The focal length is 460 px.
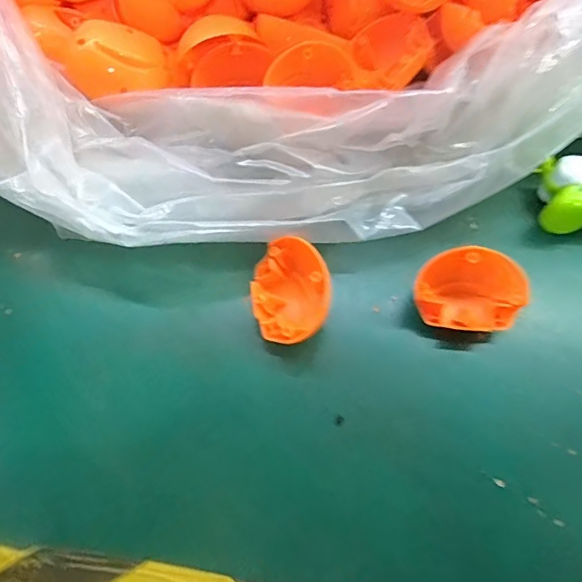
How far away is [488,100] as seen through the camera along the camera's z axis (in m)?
0.405

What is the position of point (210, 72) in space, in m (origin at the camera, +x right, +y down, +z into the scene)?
(-0.077, -0.210, 0.445)

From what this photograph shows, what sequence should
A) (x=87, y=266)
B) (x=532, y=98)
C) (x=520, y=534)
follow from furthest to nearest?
(x=87, y=266)
(x=532, y=98)
(x=520, y=534)

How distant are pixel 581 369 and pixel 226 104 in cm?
37.9

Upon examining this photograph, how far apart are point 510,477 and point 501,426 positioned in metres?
0.040

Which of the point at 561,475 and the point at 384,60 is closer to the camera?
the point at 561,475

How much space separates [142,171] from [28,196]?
0.094 meters

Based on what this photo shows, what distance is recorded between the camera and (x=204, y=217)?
39.9 cm

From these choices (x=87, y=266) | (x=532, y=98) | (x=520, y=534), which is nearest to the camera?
(x=520, y=534)

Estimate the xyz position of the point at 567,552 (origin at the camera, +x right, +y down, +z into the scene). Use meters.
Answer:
(0.203, 0.191, 0.339)

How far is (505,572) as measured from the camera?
1.102 ft

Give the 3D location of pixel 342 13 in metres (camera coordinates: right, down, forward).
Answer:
(0.054, -0.286, 0.478)

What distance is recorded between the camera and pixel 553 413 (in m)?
0.382

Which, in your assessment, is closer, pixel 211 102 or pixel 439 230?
pixel 211 102

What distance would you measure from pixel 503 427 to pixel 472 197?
0.655ft

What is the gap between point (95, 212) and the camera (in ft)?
1.260

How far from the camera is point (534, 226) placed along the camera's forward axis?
0.451 m

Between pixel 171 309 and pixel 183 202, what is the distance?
9.9 cm

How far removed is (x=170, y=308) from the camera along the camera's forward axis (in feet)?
1.393

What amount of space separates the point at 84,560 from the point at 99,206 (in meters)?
0.270

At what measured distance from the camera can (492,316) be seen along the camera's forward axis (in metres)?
0.399

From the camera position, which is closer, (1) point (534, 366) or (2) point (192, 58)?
(1) point (534, 366)

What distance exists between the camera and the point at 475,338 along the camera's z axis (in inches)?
15.99
